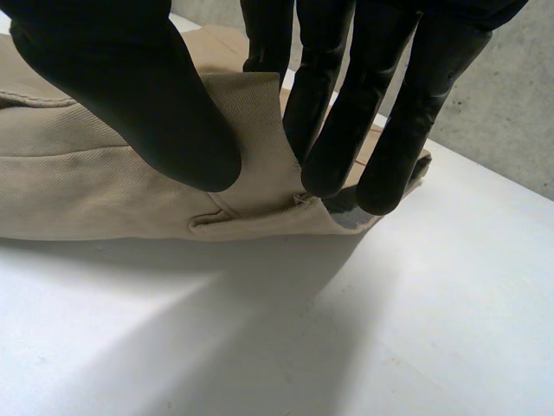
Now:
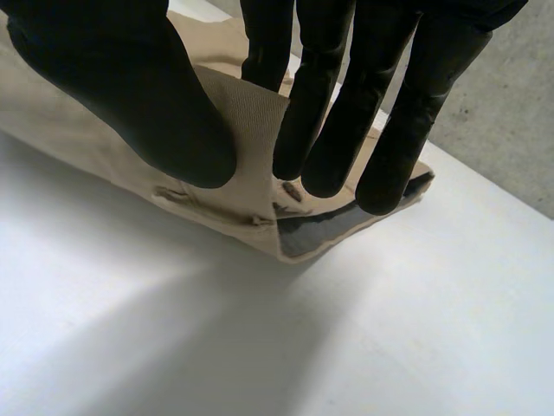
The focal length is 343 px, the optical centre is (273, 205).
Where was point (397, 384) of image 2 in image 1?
[416, 392]
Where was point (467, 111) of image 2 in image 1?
[460, 102]
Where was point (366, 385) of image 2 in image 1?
[381, 397]
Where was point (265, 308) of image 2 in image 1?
[264, 321]
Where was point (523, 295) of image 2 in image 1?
[540, 283]
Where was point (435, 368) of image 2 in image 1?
[455, 371]
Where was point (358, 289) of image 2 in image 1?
[364, 293]
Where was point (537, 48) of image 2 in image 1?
[524, 32]
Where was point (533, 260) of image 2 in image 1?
[546, 246]
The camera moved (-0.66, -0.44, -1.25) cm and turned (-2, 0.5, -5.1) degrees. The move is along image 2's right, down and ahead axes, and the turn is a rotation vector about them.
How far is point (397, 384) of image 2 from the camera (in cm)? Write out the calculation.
In image 1: (416, 392)
Lens distortion: small
Corrected for the turn = (416, 392) rotated by (2, -0.5, 5.1) degrees = (394, 388)
Shift in y = 388 - 384 = 4 px, too small to triangulate
Estimated depth ≈ 18.8 cm
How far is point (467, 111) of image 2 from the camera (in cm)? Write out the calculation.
In image 1: (460, 102)
Lens distortion: small
Corrected for the turn = (460, 102) rotated by (2, -0.5, 5.1) degrees = (467, 106)
Shift in y = 106 - 111 = -5 px, too small to triangulate
Estimated depth ≈ 61.3 cm
